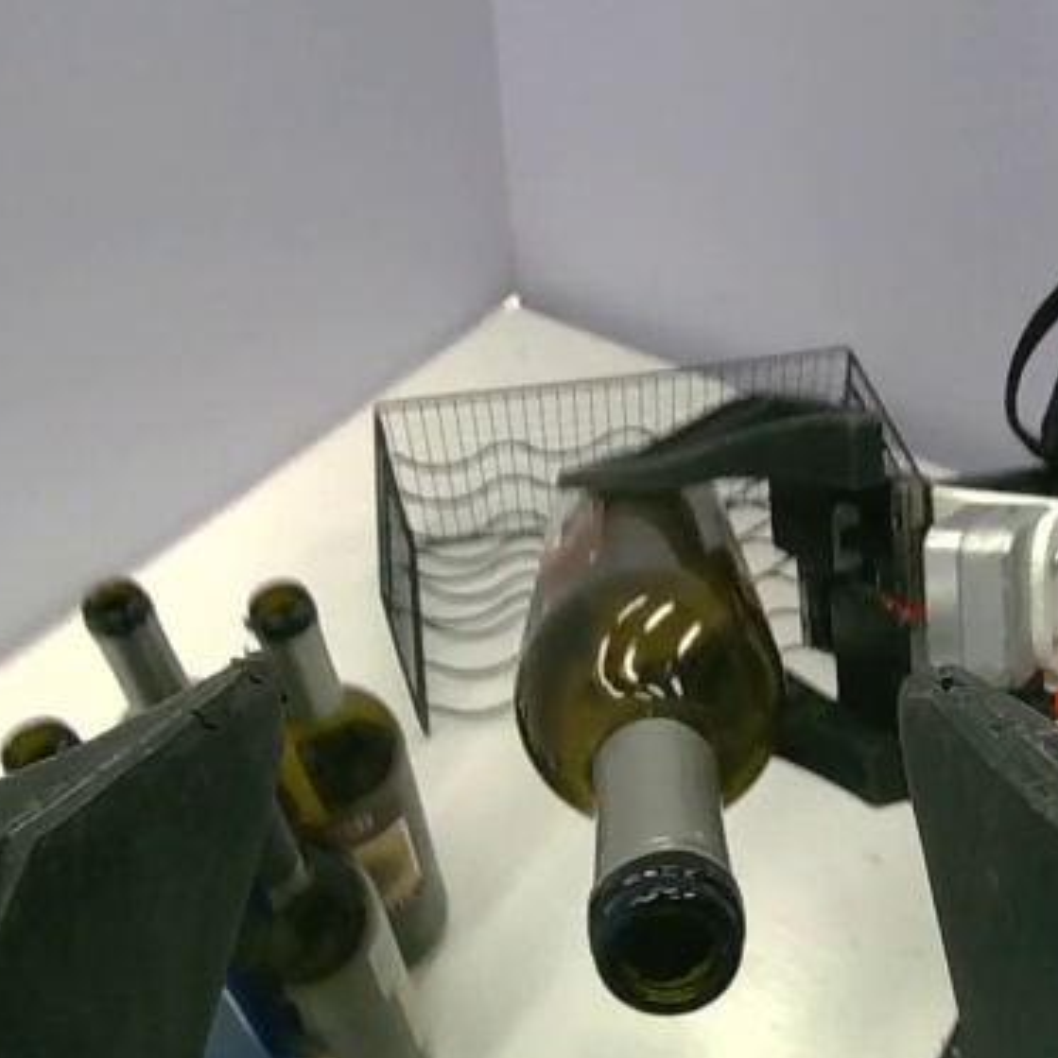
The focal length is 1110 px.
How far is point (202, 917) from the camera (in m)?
0.12
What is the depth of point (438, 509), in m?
0.96
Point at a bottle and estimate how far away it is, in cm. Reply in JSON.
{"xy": [650, 679], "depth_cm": 27.8}
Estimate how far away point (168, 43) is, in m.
0.76
